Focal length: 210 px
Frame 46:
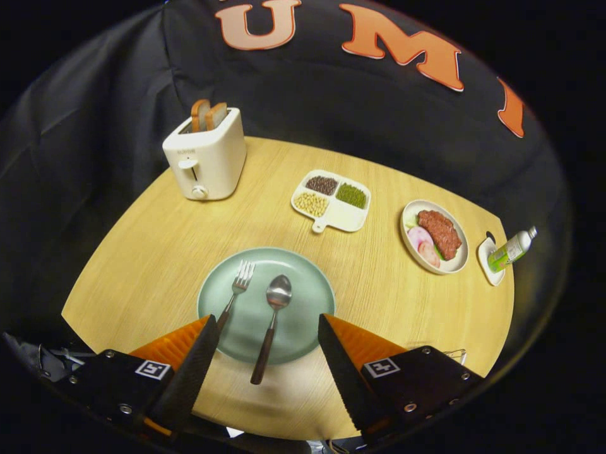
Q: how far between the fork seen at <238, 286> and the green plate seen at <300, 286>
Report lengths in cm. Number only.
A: 10.1
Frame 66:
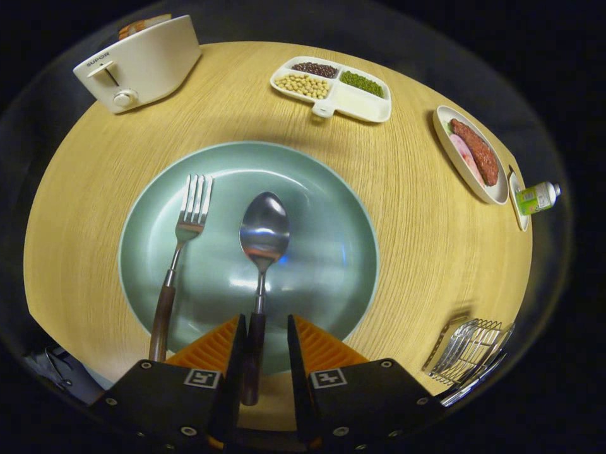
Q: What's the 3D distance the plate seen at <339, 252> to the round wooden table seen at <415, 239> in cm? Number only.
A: 9.6
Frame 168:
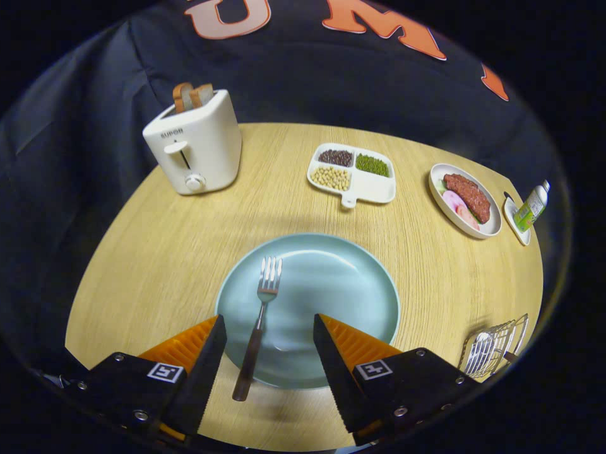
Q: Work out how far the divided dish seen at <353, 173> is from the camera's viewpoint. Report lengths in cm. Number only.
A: 36.8
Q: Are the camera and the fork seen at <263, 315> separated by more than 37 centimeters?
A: No.
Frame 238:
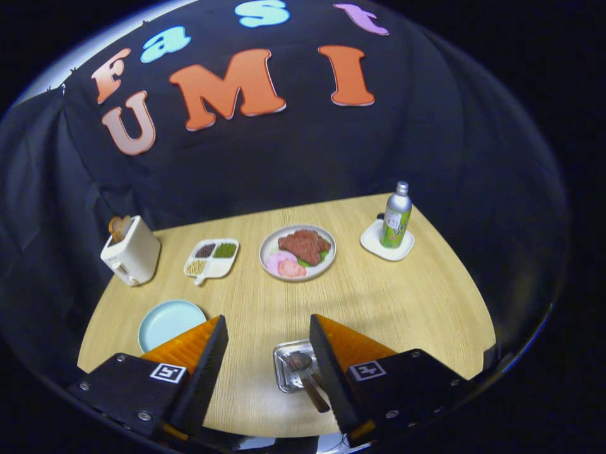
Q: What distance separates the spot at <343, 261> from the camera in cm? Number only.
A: 52.8
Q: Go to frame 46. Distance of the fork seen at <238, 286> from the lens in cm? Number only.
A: 30.8
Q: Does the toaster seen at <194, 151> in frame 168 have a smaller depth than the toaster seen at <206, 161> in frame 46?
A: Yes.
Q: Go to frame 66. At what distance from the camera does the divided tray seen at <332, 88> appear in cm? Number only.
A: 21.1
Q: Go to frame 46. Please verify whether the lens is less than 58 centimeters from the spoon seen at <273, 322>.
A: Yes.
